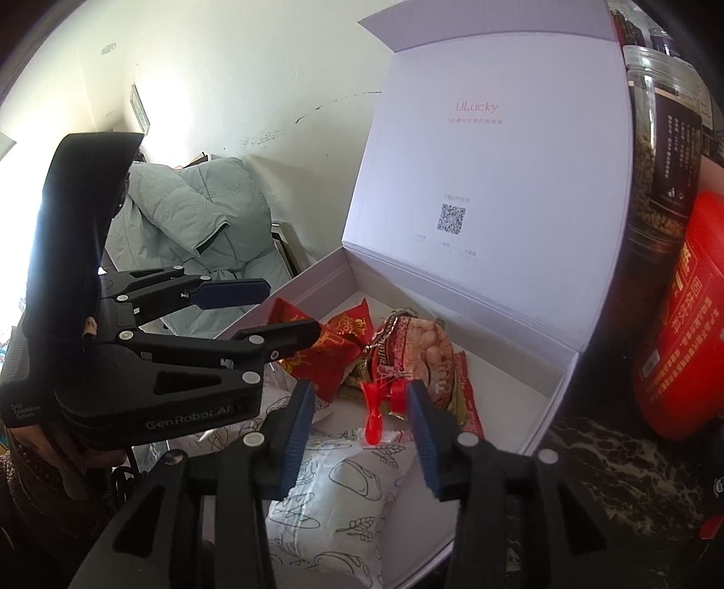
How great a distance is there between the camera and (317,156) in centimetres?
50.4

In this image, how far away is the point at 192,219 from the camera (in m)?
0.57

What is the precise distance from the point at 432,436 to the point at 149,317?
15.6 centimetres

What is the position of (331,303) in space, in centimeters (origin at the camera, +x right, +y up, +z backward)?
(-2.9, 1.0, -28.0)

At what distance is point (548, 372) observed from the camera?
0.14m

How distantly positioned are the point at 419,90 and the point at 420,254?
0.15 m

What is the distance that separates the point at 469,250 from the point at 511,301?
0.139 ft

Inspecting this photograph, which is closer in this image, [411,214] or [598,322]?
[598,322]

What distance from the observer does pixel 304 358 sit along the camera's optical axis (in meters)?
0.20

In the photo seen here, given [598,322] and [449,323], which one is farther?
[449,323]

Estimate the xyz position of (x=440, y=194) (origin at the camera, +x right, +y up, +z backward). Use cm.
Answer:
(5.7, 8.5, -17.9)

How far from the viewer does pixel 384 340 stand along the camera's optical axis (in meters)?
0.17

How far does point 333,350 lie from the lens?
204 mm

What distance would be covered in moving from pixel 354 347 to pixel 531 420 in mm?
142

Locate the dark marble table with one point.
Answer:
[602,458]

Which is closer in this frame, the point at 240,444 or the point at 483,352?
the point at 240,444

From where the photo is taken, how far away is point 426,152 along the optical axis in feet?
0.60

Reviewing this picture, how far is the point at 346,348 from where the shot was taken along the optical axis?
0.21m
